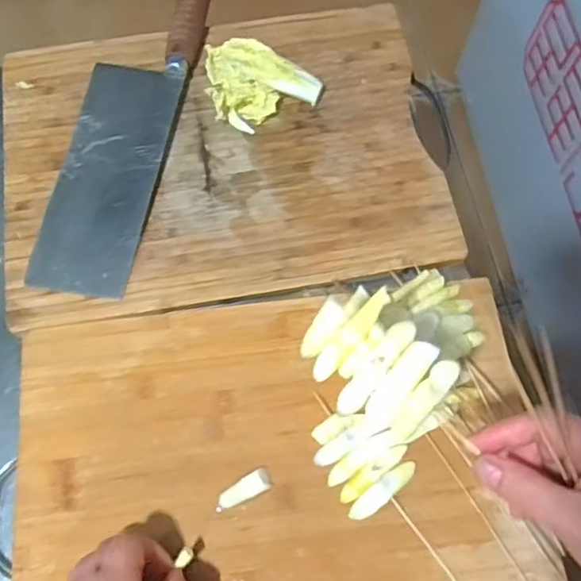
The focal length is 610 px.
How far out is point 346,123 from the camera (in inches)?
23.37

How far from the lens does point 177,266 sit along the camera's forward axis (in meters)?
0.529

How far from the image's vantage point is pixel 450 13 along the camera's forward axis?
2512 mm

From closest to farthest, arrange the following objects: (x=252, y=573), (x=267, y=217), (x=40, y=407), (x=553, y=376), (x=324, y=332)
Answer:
(x=324, y=332) → (x=252, y=573) → (x=40, y=407) → (x=267, y=217) → (x=553, y=376)

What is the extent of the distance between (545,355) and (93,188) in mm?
1145

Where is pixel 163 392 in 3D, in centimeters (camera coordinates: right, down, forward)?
(-10.2, 8.2, 49.3)

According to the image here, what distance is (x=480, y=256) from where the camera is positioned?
58.47 inches

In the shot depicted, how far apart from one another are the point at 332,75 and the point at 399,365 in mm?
366

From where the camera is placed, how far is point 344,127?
59.0 centimetres

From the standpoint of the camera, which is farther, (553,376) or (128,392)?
(553,376)

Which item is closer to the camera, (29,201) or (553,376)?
(29,201)

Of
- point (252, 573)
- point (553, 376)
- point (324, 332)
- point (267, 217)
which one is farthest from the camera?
point (553, 376)

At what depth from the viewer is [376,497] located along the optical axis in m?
0.451

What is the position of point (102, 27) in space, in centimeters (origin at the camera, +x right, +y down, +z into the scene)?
(-61.9, -86.8, 201.7)

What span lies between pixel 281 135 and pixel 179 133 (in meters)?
0.098

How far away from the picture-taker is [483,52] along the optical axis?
1428mm

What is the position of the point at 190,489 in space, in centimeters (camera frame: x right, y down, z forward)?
(-7.6, 15.2, 46.9)

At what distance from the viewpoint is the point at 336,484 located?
0.459 metres

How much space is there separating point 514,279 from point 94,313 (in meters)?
1.160

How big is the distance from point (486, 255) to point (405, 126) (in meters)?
0.971

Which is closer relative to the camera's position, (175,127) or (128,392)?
(128,392)

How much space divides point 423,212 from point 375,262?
0.063 metres

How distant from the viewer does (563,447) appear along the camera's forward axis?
316 millimetres
